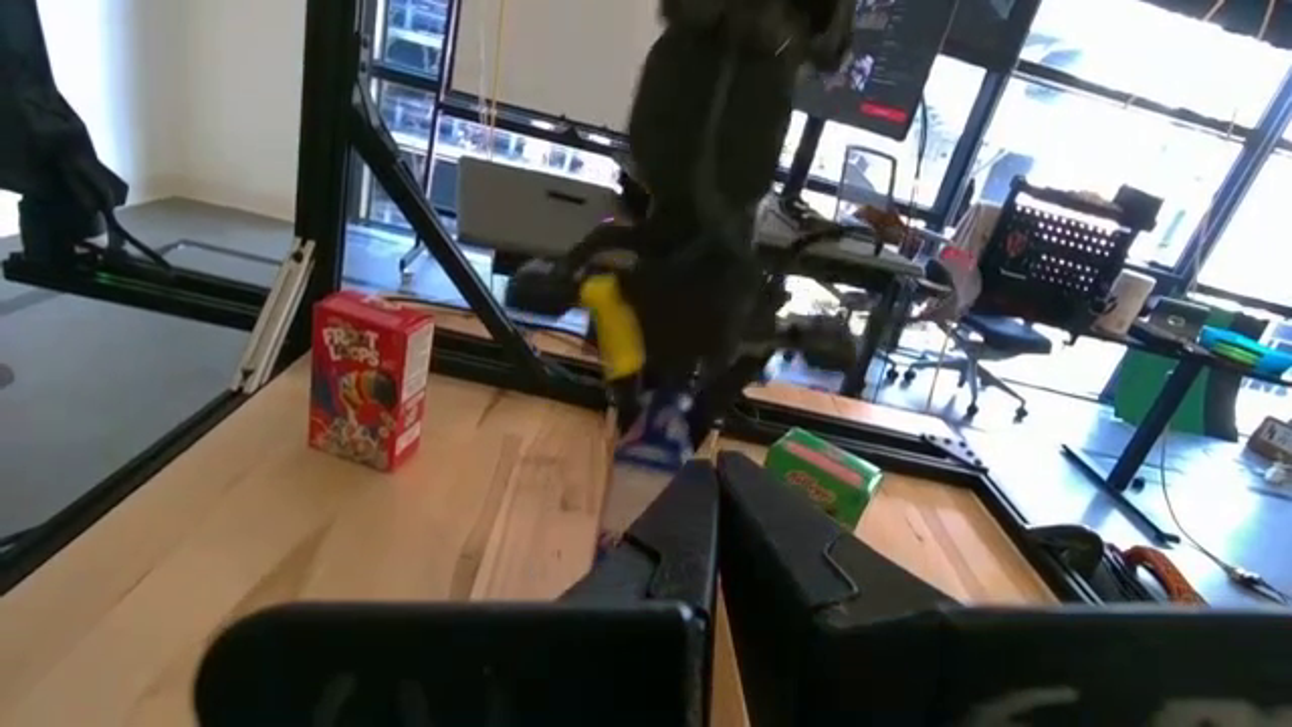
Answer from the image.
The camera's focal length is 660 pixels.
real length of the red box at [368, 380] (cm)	12.7
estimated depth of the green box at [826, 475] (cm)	43.3
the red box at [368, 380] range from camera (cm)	47.7
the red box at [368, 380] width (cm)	8.3
